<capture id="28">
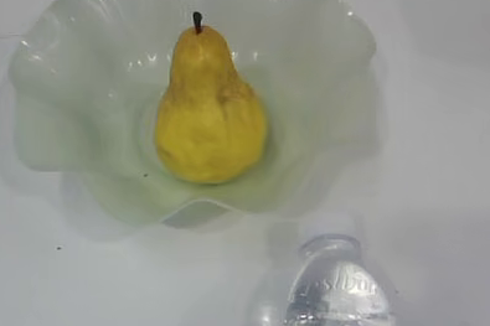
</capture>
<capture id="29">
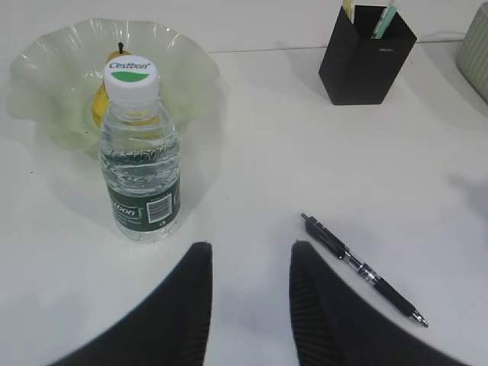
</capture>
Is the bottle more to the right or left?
left

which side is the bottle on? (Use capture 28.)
right

